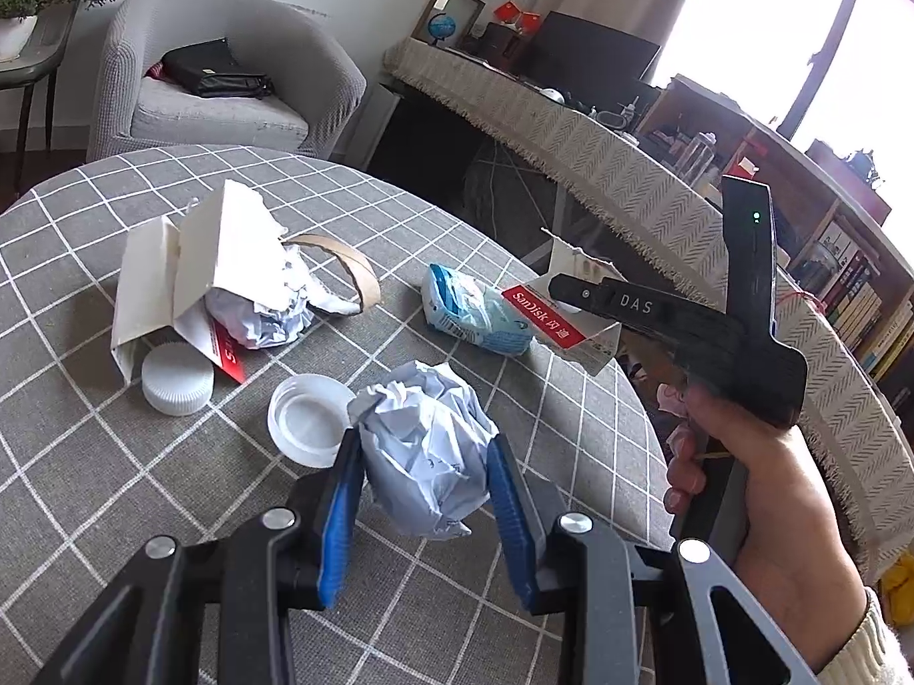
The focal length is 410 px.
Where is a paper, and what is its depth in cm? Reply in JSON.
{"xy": [422, 422], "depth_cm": 11.2}
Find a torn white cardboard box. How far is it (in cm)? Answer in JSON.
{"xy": [229, 235], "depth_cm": 13.6}
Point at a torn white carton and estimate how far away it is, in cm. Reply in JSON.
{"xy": [586, 338], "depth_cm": 22.6}
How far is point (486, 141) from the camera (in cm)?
160.4
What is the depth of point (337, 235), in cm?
28.3
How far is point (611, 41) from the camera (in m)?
1.081
